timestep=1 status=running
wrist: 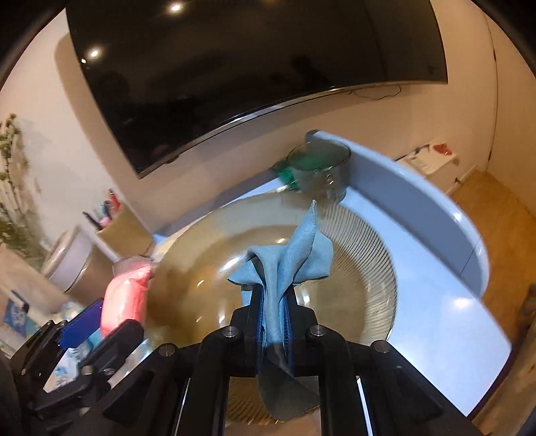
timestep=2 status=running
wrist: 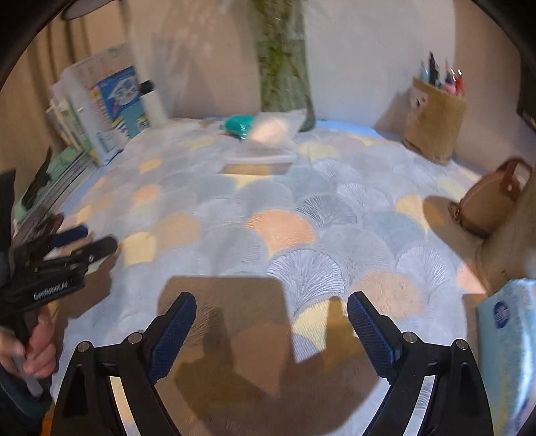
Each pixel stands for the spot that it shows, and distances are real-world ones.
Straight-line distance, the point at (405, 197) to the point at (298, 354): 7 in.
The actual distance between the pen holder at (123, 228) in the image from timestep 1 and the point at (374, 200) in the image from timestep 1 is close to 19 in.
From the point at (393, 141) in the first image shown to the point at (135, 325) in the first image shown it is 32 in.
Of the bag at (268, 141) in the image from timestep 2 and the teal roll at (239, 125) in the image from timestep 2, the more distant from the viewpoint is the teal roll.
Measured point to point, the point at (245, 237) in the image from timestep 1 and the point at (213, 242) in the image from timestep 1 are 2 in apart.
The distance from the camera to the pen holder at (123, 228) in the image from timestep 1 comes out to 13 in.
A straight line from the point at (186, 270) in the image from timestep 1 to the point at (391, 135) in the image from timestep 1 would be 29 in long.
